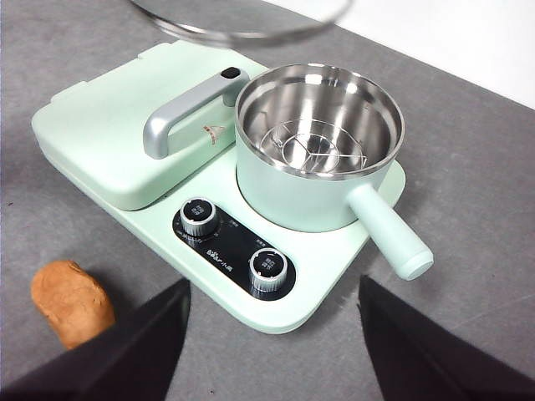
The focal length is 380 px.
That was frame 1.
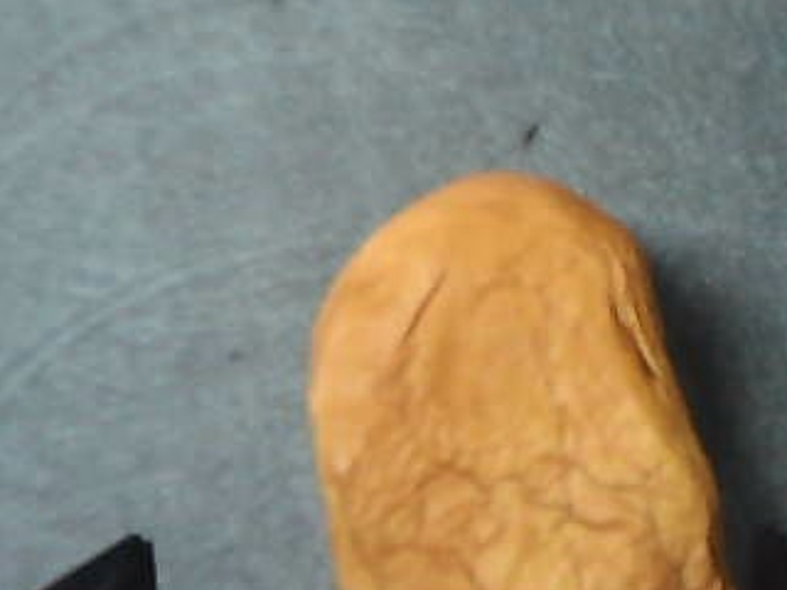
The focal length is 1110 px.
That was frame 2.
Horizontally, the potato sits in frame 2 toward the right.
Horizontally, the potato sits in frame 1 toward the left.
